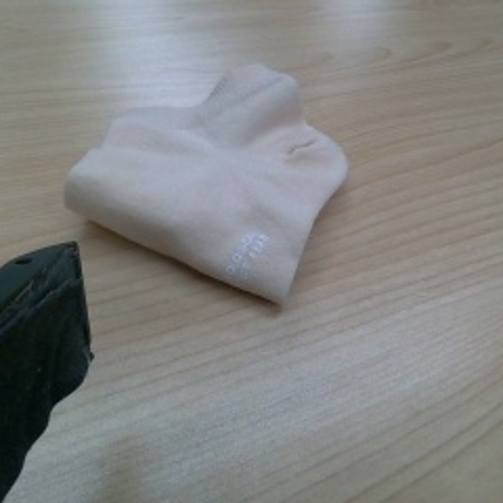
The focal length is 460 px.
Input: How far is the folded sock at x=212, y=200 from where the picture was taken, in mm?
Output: 157 mm.
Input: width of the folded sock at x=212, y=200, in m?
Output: 0.084 m.
